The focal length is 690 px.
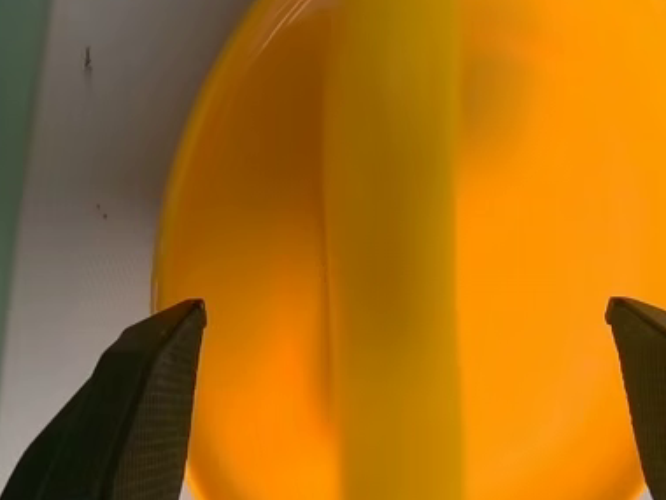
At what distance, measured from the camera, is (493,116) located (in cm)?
17.9

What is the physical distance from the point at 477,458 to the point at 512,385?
2.4 cm

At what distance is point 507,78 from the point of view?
17.8 centimetres

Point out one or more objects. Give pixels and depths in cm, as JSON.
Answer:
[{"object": "yellow plate", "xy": [570, 211], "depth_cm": 19.8}]

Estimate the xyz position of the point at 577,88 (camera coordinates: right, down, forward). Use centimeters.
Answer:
(6.7, -4.4, 19.0)

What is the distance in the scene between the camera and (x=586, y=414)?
0.694 ft

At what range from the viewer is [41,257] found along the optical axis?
0.137 metres

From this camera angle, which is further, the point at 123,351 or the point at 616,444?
the point at 616,444

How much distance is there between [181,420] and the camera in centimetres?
10.9

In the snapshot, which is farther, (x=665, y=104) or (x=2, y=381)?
(x=665, y=104)

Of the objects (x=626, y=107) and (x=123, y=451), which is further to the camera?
(x=626, y=107)

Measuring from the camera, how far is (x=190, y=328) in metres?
0.115

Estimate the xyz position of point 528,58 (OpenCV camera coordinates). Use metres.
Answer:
(0.051, -0.049, 0.180)

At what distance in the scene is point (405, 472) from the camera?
139 mm

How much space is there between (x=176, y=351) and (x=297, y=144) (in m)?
0.063

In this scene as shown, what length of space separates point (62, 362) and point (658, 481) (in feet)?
0.374

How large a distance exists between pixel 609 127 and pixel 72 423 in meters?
0.168

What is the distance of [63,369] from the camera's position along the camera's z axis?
143 millimetres
